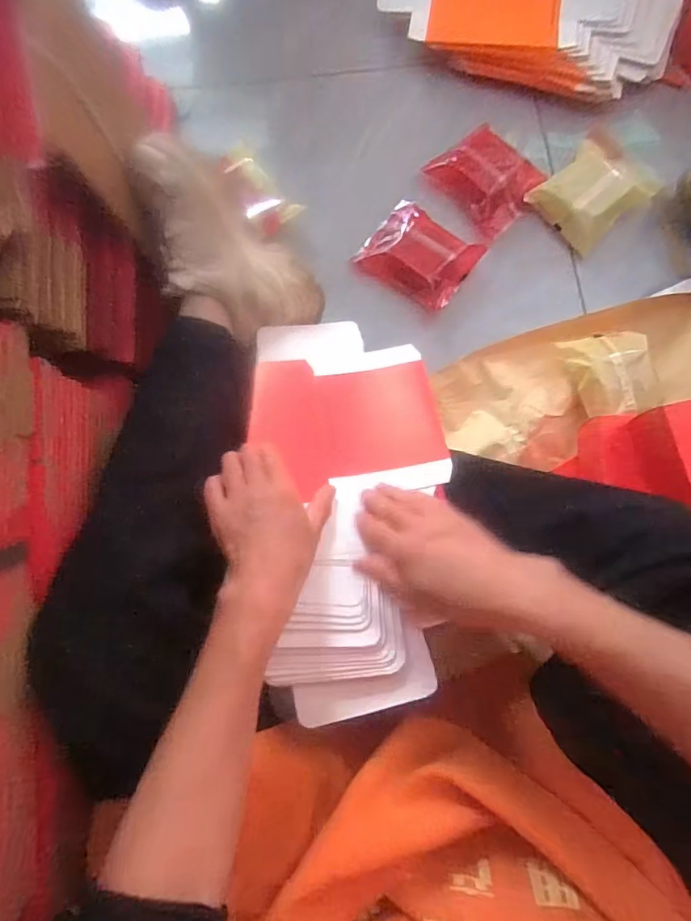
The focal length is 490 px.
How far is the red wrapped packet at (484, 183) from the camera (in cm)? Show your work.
Edge pixels: (438, 156), (508, 228)
Physical size ≈ 12.4 cm
Size in pixels = √((508 - 438)² + (228 - 156)²) = 100 px
Depth = focal length · physical size / size in pixels = 490 · 12.4 / 100 = 60.8 cm
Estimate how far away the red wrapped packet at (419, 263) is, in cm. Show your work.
Edge pixels: (376, 230), (462, 282)
Physical size ≈ 12.2 cm
Size in pixels = √((462 - 376)² + (282 - 230)²) = 100 px
Depth = focal length · physical size / size in pixels = 490 · 12.2 / 100 = 59.8 cm
